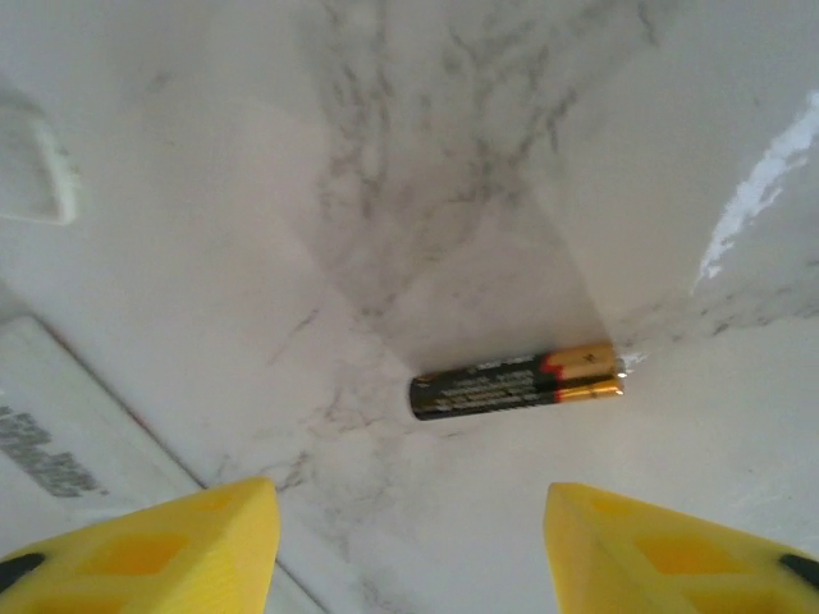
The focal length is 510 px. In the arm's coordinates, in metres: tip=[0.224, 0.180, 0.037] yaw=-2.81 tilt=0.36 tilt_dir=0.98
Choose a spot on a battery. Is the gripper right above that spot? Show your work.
Battery: at (579, 374)
Where the gripper would land: (441, 418)
Gap right in the picture ≈ 0.026 m
Gap up in the picture ≈ 0.017 m
Picture right, in the arm's axes = (cos(yaw), sin(yaw)) = (cos(-2.81), sin(-2.81)) = (-0.946, -0.326)
Picture up, in the arm's axes = (-sin(yaw), cos(yaw)) = (0.326, -0.946)
Move = gap right * picture right + gap up * picture up = 0.026 * (-0.946, -0.326) + 0.017 * (0.326, -0.946) = (-0.019, -0.025) m
New position = tip + move = (0.224, 0.180) + (-0.019, -0.025) = (0.205, 0.155) m
Distance to move = sqrt((-0.019)^2 + (-0.025)^2) = 0.031 m
Lined up (within 0.02 m)? 0.031 >= 0.02, so no
